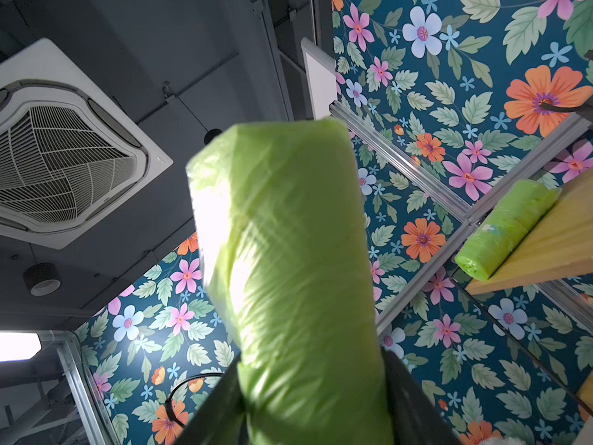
How far ahead of the fingertips is the green roll at x=518, y=211, measured along the gripper's pointing direction, in centimetres? 23.0 centimeters
How big is the sideways gap from the hand to the green roll at x=518, y=211, and which way, in centimetres? Right 25.2 centimeters
